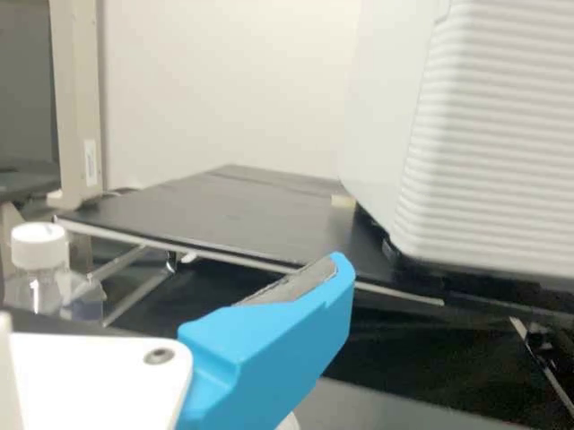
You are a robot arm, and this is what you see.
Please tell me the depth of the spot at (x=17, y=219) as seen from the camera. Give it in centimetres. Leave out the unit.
43.9
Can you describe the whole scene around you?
A black surface with a light edge stretches out in front of a plain pale wall, and a bulky white machine with ridged sides sits on it to the right. On the left there is a pale upright post and a clear bottle with a white cap. A blue gripper finger with a grey pad reaches in from the bottom.
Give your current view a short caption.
A blue gripper finger near a dark bench and a big white machine.
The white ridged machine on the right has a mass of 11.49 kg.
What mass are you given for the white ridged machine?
11.49 kg
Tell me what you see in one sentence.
I see my blue gripper finger in front of a dark tabletop, with a large pale ridged machine on the right and a clear bottle with a white cap on the left.
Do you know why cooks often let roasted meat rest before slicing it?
Resting helps the meat hold on to its juices when it is cut.
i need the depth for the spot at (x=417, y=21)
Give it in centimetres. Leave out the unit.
31.8
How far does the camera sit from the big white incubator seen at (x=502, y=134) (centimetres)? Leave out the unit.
26.2
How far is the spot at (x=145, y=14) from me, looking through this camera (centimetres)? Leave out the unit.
106.0
